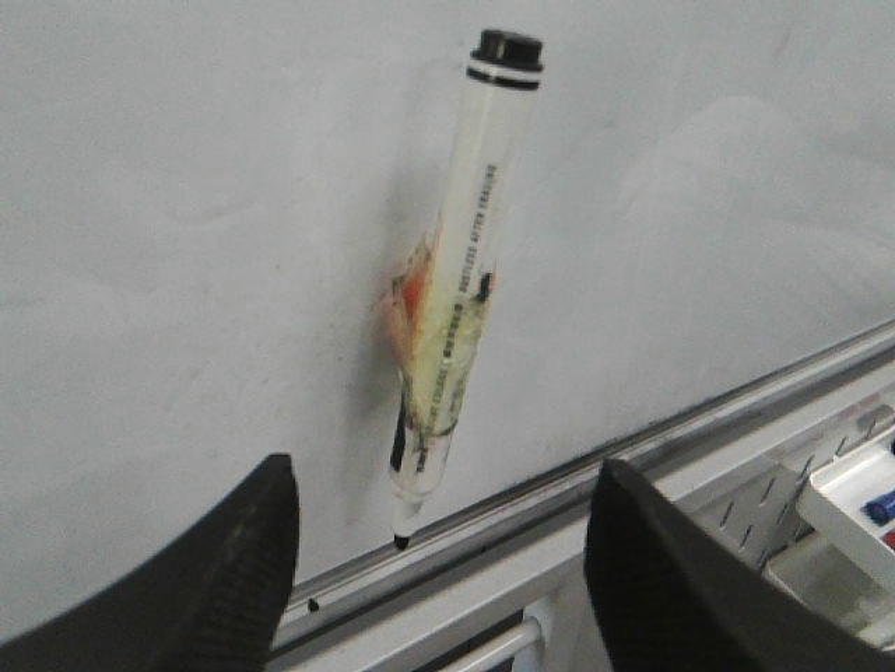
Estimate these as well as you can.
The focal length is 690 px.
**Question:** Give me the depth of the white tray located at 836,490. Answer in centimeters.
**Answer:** 47.5 centimeters

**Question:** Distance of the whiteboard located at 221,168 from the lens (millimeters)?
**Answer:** 140 millimeters

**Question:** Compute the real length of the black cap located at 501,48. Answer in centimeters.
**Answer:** 1.2 centimeters

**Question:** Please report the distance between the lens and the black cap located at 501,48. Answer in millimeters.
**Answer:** 131 millimeters

